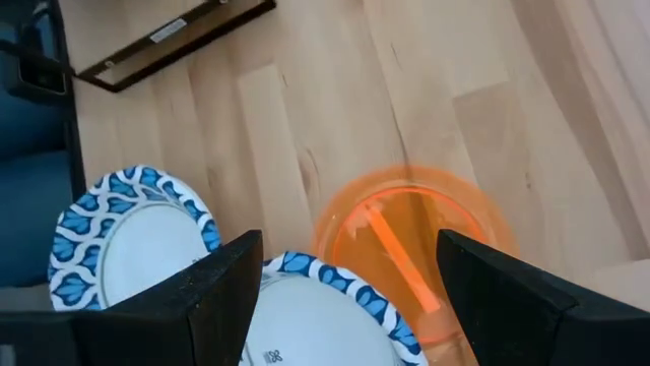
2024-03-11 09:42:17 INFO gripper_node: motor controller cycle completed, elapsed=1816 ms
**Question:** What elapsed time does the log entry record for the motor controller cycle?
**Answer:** 1816 ms

**Question:** How far must you still advance to be level with the orange plate at <427, 244> (cm)? Number only.
**Answer:** 13.1

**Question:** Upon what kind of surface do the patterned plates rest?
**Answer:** The patterned plates rest on a light wooden surface.

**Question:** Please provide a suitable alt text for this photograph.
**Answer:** A black gripper is positioned above a wooden tabletop holding patterned plates and a translucent orange dish.

**Question:** How far the fingers are from the blue-rimmed plate at <305, 325> (cm)? Number only.
**Answer:** 18.9

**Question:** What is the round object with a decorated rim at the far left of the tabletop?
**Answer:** A white plate with a blue-patterned rim

